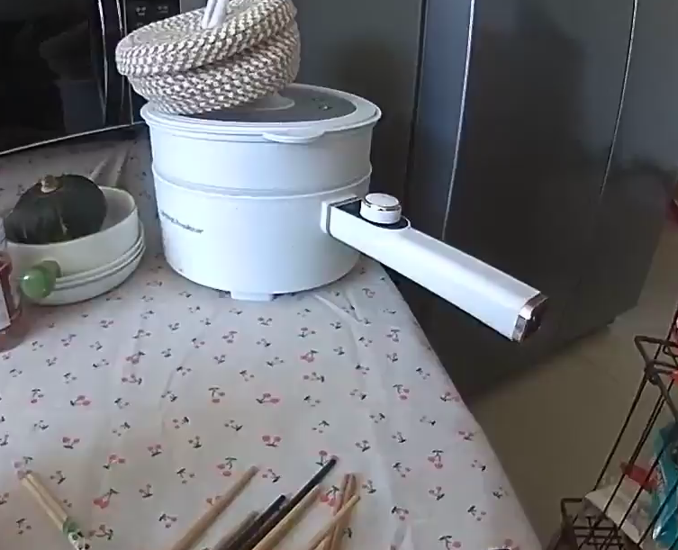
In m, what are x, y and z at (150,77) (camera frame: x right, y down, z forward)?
(-0.151, -0.175, 0.437)

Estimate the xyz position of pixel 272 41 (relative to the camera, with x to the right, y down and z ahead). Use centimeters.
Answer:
(-4.9, -20.5, 45.2)

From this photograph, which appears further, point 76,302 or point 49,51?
point 49,51

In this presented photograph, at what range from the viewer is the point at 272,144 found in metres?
0.452

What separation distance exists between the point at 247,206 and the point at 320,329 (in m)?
0.130

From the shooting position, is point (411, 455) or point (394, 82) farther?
point (394, 82)

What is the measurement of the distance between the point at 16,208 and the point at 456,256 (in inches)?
16.51

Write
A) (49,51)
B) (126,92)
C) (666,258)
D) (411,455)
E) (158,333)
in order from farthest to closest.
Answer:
1. (666,258)
2. (126,92)
3. (49,51)
4. (158,333)
5. (411,455)

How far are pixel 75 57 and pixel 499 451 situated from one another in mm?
809

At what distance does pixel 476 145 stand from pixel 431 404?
12.59 inches

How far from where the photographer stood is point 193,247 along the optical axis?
518mm

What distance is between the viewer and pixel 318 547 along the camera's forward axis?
11.93 inches

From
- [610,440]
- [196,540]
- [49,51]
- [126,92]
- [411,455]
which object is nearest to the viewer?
[196,540]

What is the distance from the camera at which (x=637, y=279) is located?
1.156 m

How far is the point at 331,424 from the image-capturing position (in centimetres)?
40.2

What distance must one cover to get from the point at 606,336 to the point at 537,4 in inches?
32.29

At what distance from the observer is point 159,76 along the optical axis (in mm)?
435

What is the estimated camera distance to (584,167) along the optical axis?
2.601 ft

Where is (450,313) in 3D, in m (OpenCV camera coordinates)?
(0.149, 0.047, 0.731)

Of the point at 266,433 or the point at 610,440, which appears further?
the point at 610,440

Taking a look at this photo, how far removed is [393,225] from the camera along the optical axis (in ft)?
1.541

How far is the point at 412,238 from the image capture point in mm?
457

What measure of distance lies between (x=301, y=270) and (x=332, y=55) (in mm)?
348
